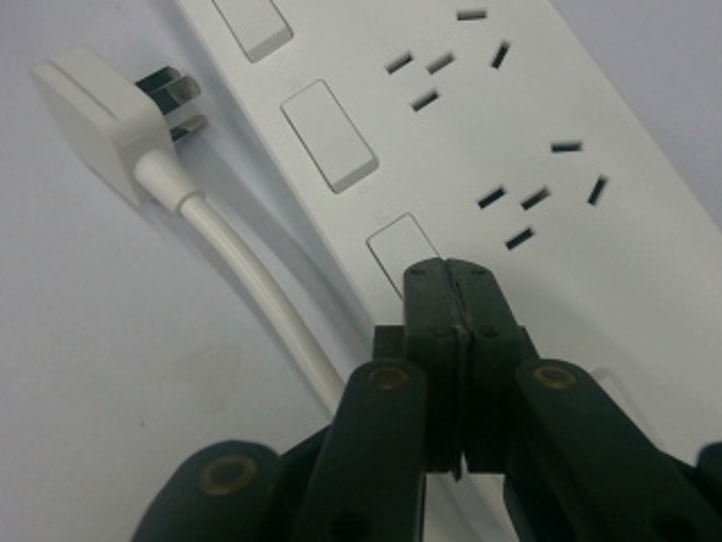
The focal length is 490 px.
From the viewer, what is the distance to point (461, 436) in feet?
0.25

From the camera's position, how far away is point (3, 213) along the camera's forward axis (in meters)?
0.17

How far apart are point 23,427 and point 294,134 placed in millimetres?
128

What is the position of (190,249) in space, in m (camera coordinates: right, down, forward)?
(-0.054, -0.007, 0.161)

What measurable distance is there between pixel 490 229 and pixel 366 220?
3.2 centimetres

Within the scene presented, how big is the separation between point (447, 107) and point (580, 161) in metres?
0.04

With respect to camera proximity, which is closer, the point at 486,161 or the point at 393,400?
the point at 393,400

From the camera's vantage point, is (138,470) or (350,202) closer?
(350,202)

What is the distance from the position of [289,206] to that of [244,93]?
1.41 inches

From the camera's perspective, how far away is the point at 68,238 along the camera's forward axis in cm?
16.8

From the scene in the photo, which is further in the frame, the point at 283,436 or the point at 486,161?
the point at 283,436

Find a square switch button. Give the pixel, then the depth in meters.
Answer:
[402, 249], 0.125 meters

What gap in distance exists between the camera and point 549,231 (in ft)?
0.39

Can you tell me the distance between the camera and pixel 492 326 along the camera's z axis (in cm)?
7.5

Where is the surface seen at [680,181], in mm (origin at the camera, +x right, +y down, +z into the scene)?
(80, -22, 116)

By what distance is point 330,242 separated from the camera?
5.07 inches

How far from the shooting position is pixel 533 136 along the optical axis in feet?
0.40

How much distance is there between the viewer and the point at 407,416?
62mm
